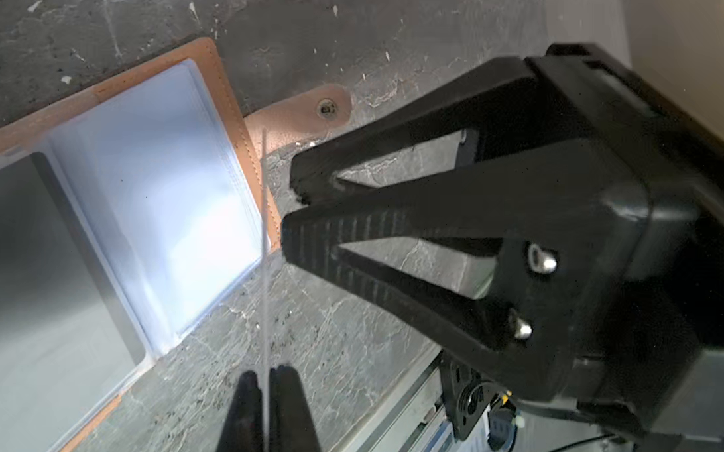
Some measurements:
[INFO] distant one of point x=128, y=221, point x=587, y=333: point x=128, y=221
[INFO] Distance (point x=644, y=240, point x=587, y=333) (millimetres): 28
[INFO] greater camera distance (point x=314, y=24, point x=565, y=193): point x=314, y=24
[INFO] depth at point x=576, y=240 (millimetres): 113
